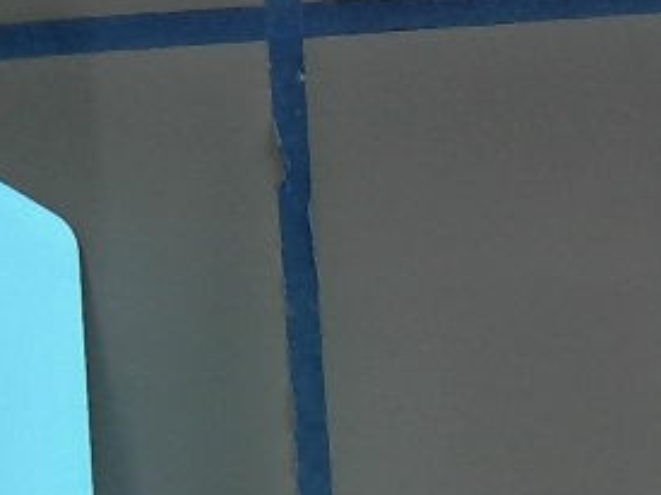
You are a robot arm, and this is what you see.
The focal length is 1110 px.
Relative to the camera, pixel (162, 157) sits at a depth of 338mm.
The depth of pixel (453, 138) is 328mm.
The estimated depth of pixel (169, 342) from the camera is 333mm.
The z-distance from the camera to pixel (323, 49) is 335mm.
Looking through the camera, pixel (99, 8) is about 344mm away.
